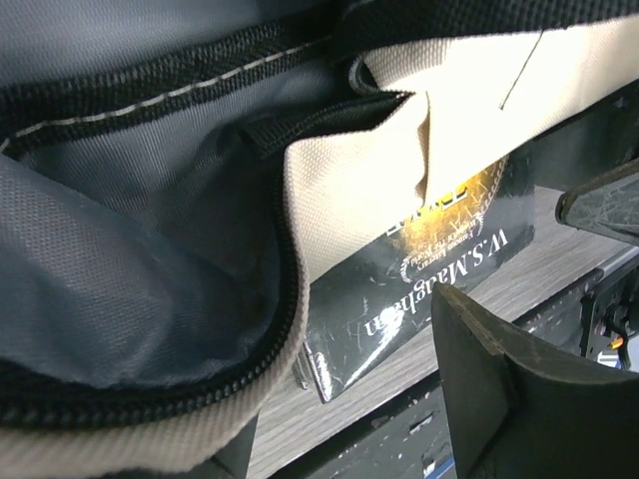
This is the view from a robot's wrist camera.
- Camera distance of pixel [368, 138] (centimetres)?
- 11.2 centimetres.
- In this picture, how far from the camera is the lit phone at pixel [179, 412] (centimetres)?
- There isn't a lit phone in this view.
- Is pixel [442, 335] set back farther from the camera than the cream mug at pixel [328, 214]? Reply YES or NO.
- I can't tell, because I don't see any cream mug.
